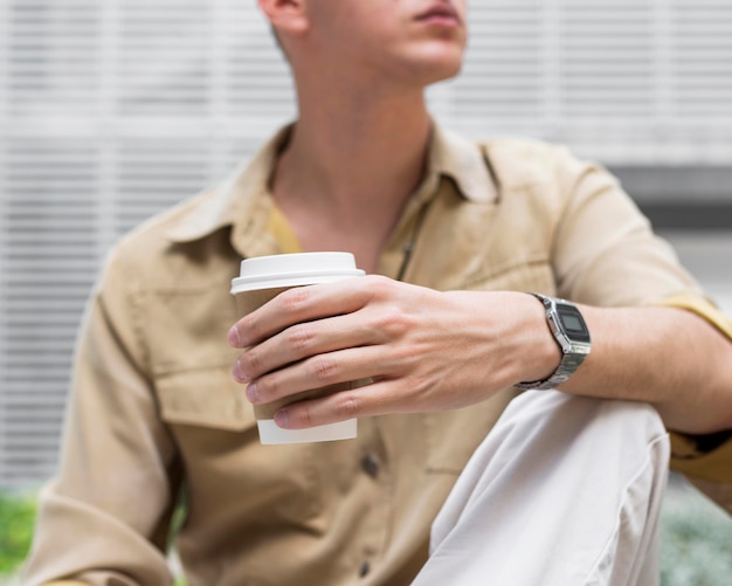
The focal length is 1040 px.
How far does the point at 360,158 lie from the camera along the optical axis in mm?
2000

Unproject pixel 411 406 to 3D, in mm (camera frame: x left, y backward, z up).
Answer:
(-51, -1179, -128)

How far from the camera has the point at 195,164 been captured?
4.39 m

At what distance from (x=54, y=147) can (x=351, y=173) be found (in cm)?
276

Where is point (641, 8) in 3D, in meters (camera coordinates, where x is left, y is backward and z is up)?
(-1.15, -4.37, 1.19)

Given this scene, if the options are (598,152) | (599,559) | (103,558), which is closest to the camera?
(599,559)

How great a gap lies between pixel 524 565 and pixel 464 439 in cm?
56

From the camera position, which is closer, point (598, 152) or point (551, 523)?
point (551, 523)

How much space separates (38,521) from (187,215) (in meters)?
0.64

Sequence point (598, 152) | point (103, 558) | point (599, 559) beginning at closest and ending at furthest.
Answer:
1. point (599, 559)
2. point (103, 558)
3. point (598, 152)

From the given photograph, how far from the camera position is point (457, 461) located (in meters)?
1.79

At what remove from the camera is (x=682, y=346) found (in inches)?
58.4

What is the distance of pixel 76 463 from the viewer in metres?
1.91

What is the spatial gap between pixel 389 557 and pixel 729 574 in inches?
55.1

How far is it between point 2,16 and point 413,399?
12.9 ft

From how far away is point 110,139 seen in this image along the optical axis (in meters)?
4.40

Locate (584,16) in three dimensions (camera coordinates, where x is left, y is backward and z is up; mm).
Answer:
(-913, -4367, 1155)

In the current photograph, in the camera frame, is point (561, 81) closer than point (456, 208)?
No

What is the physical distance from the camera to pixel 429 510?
175cm

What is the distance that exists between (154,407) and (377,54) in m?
0.76

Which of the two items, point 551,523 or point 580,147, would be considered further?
point 580,147

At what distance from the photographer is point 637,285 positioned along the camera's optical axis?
1.71 m

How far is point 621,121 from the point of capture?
4.29 m
